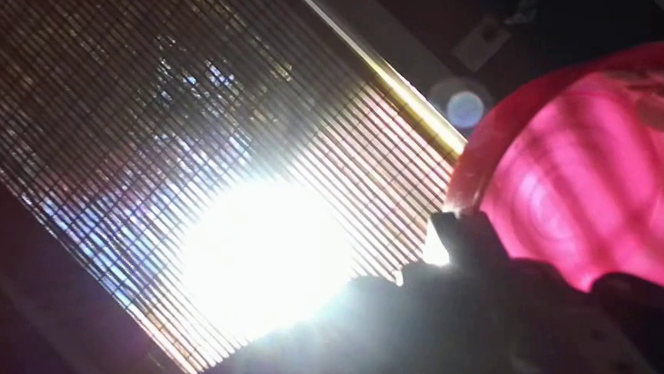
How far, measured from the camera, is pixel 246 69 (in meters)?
1.347

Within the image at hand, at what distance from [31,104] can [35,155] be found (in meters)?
0.126

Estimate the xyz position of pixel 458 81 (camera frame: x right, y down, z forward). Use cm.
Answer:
(28.6, -23.9, 125.7)

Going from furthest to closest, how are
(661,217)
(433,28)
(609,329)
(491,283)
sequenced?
(433,28) → (661,217) → (491,283) → (609,329)

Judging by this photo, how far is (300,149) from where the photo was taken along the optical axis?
52.57 inches

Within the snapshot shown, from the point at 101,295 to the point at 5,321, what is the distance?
23.9 centimetres

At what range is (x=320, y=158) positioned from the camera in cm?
133.0

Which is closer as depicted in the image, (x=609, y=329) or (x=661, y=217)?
(x=609, y=329)

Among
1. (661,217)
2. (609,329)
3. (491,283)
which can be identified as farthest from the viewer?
(661,217)

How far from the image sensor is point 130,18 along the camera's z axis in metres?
1.379

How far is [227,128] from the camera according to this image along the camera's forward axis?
1.359 meters

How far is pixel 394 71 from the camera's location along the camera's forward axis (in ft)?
4.193

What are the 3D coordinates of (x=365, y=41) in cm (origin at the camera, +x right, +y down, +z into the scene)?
(7.7, -33.3, 128.2)

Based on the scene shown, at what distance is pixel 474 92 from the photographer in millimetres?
1252

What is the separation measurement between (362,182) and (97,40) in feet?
2.382

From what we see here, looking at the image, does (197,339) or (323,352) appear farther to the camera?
(197,339)

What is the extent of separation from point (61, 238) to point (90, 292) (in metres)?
0.152

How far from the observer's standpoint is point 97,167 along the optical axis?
1396 mm

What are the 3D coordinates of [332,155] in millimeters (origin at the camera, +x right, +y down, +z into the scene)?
(2, -73, 1328)

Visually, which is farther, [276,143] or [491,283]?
[276,143]

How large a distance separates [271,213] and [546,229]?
1.175 metres

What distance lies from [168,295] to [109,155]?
0.368 meters

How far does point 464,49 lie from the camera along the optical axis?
128.5cm
